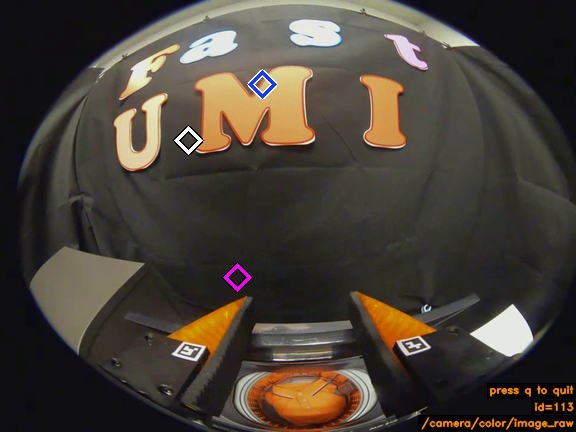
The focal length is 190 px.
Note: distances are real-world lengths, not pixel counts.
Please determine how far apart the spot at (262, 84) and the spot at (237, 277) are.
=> ~77.2 centimeters.
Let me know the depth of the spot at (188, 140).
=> ~51.1 centimeters.
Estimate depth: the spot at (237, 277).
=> ~69.1 centimeters.
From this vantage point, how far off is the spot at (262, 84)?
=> ~44.1 centimeters.
